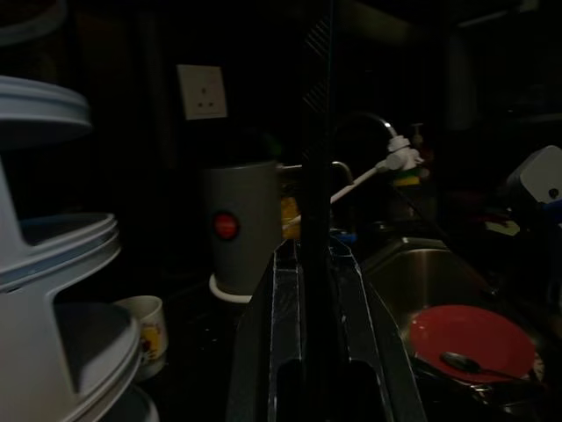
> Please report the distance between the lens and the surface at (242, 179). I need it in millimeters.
Looks like 496 mm.
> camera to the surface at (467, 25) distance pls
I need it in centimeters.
About 111.5 cm from the camera.
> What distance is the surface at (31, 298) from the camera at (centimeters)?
Looks like 21.5 cm.
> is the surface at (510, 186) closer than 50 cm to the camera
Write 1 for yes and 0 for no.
1
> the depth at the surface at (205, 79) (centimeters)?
It's about 57.6 cm away.
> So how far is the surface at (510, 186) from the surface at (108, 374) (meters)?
~0.329 m
